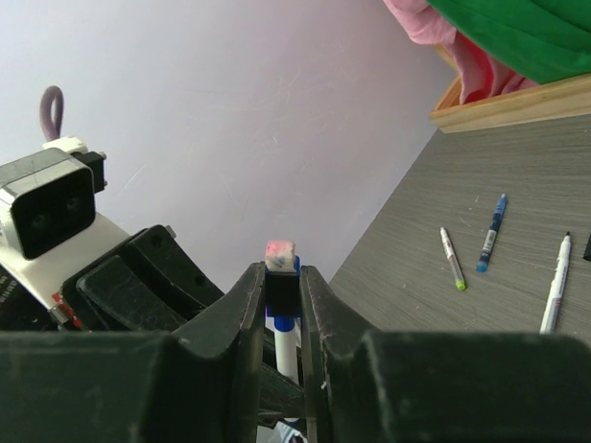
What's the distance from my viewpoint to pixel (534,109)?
It's 53.1cm away.
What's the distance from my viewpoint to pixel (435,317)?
It's 48.7cm away.
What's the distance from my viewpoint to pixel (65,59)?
It's 65.5cm away.
